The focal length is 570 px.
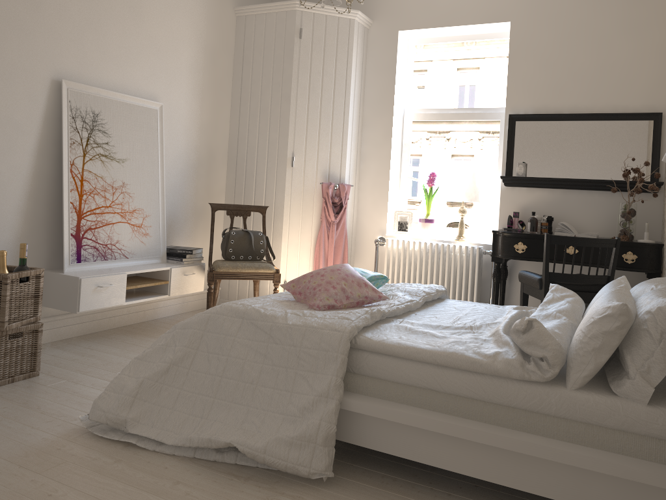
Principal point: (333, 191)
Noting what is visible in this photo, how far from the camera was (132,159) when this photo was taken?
3944mm

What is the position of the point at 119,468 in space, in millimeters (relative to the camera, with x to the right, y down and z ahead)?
(-746, 967, 2010)

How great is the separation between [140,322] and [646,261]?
3496 mm

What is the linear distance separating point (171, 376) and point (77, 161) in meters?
1.80

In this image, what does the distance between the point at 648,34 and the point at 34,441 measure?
4444 millimetres

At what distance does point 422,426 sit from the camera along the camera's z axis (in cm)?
192

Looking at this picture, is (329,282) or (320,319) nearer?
(320,319)

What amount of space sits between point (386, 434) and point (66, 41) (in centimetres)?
296

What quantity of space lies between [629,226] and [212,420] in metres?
3.08

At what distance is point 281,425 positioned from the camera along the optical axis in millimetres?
2043

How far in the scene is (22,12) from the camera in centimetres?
326

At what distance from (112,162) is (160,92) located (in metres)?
0.73

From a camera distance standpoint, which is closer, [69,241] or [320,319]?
[320,319]

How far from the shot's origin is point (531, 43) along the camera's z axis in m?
4.50

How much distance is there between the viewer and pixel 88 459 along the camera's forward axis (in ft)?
6.77

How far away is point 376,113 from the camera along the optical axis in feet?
16.7

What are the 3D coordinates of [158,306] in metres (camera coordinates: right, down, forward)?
(-1.32, 0.86, 4.33)

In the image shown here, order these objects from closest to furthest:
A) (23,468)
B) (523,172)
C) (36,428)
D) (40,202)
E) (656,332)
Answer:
(656,332) → (23,468) → (36,428) → (40,202) → (523,172)

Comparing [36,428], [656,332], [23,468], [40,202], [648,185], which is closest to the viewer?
[656,332]

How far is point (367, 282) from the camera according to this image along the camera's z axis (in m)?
2.61

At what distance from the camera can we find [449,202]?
5011 millimetres

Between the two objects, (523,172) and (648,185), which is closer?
(648,185)

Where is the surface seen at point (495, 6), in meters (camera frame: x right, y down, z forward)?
(1.32, -1.50, 4.64)
